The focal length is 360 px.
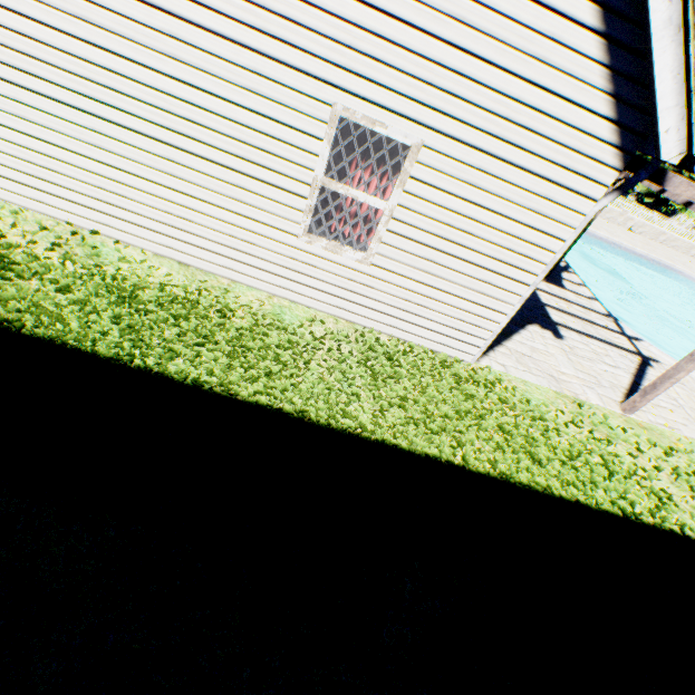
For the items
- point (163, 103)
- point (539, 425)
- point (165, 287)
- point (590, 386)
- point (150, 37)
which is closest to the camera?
point (150, 37)

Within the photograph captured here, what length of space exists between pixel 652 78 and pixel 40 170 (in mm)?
6615

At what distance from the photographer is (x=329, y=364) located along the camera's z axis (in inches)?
181

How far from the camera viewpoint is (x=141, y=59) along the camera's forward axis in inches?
145

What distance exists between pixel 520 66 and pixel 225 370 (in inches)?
164

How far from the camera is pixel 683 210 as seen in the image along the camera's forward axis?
48.4 meters

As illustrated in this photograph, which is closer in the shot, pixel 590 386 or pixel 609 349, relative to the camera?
pixel 590 386

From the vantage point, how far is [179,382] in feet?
11.8

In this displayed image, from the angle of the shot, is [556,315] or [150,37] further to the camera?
[556,315]

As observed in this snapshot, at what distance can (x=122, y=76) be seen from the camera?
3.79 metres

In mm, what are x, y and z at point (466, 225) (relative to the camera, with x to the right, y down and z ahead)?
(1457, -1485, 4393)

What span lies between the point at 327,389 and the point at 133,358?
6.77 ft

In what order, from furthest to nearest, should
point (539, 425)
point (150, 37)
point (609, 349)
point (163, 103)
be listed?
point (609, 349) > point (539, 425) > point (163, 103) > point (150, 37)

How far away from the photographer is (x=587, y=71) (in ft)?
11.1

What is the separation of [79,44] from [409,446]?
544 centimetres

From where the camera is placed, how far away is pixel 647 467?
5274 millimetres

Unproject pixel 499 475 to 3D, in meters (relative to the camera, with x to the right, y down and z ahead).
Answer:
(1.71, 1.45, 4.02)

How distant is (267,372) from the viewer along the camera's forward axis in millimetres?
4055

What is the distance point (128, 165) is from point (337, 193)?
2.55 meters

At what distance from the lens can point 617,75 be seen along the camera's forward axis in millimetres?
3389

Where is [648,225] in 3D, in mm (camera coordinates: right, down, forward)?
(19097, -7703, 22852)

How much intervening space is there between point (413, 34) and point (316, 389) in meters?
3.66

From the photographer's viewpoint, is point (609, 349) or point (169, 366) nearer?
point (169, 366)
